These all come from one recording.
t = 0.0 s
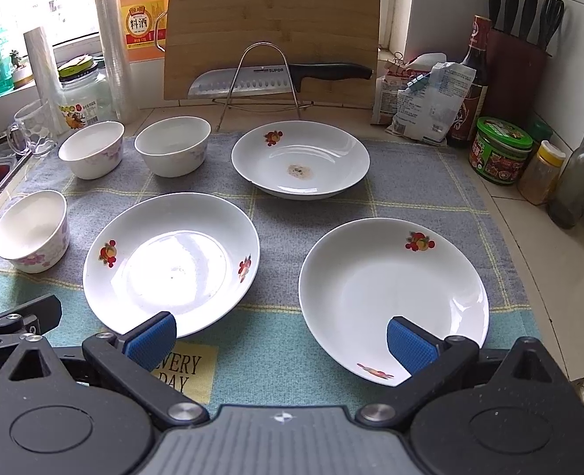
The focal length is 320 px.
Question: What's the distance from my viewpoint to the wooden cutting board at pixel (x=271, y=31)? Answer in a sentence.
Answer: Seen from the camera, the wooden cutting board at pixel (x=271, y=31) lies at a depth of 44.4 cm.

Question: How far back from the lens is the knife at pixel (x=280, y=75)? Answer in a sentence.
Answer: The range from the camera to the knife at pixel (x=280, y=75) is 46.4 cm.

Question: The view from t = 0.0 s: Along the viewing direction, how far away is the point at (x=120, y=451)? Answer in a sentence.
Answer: In camera coordinates, the point at (x=120, y=451) has a depth of 4.0 cm.

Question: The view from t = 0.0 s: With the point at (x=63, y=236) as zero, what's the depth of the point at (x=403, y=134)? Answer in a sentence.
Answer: With the point at (x=63, y=236) set to zero depth, the point at (x=403, y=134) sits at 21.8 cm.

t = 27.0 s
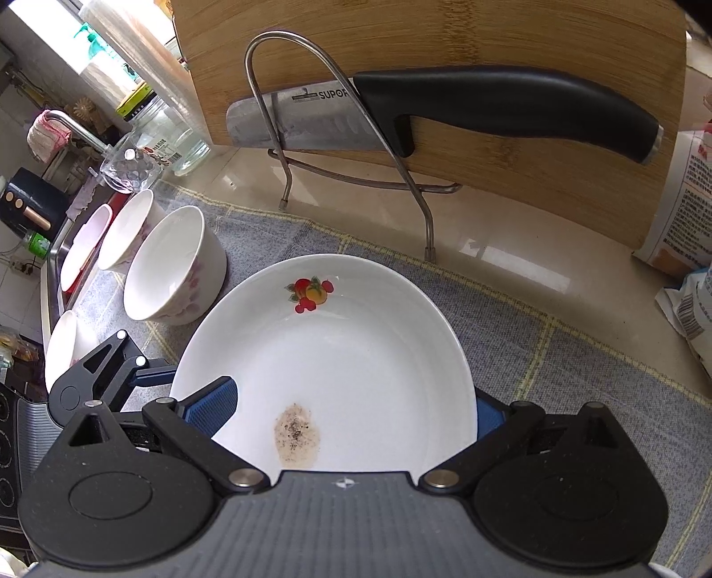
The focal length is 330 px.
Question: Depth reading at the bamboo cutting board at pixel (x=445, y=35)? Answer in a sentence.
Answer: In camera coordinates, the bamboo cutting board at pixel (x=445, y=35) has a depth of 9.9 cm.

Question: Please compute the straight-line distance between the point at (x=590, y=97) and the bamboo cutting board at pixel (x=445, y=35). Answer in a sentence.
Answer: The distance from the point at (x=590, y=97) to the bamboo cutting board at pixel (x=445, y=35) is 6.8 cm.

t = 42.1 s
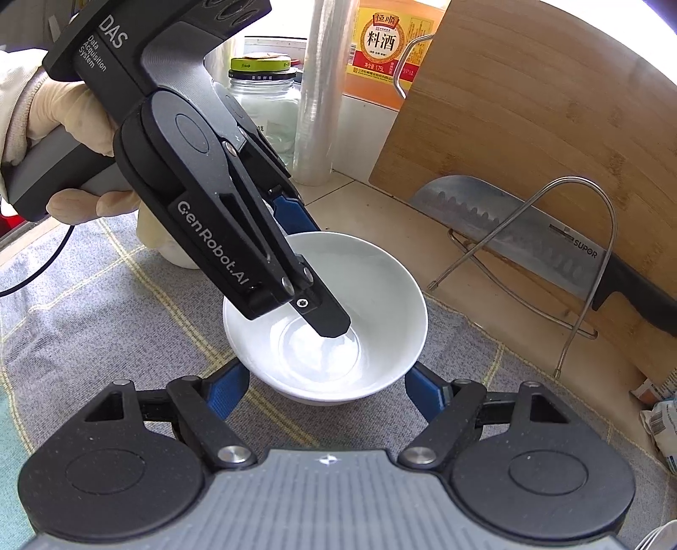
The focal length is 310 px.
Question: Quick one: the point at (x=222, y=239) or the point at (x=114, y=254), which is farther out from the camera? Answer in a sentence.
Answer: In this photo, of the point at (x=114, y=254) and the point at (x=222, y=239), the more distant one is the point at (x=114, y=254).

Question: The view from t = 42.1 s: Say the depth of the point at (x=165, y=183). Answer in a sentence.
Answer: The estimated depth of the point at (x=165, y=183) from the camera is 7.5 cm.

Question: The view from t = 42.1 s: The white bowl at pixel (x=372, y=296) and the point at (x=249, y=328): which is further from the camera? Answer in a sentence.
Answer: Between the point at (x=249, y=328) and the white bowl at pixel (x=372, y=296), the one that lies farther from the camera is the white bowl at pixel (x=372, y=296).

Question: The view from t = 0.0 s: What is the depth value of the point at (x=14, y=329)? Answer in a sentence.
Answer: The range from the camera to the point at (x=14, y=329) is 9.6 cm.

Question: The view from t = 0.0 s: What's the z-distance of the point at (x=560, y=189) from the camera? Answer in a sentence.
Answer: In camera coordinates, the point at (x=560, y=189) has a depth of 38.3 cm.

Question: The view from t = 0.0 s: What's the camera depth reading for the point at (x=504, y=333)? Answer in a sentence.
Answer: The point at (x=504, y=333) is at a depth of 27.4 cm.

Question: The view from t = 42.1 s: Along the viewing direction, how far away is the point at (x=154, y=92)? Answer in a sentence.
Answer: The z-distance from the camera to the point at (x=154, y=92) is 7.3 cm.

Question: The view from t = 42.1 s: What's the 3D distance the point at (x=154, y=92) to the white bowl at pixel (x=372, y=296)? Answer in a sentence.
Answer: Going straight from the point at (x=154, y=92) to the white bowl at pixel (x=372, y=296) covers 14.7 cm.

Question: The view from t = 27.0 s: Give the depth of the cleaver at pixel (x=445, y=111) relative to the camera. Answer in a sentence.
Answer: The depth of the cleaver at pixel (x=445, y=111) is 11.2 cm.

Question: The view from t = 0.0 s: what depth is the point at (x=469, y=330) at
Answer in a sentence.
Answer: The distance from the camera to the point at (x=469, y=330) is 25.6 cm.

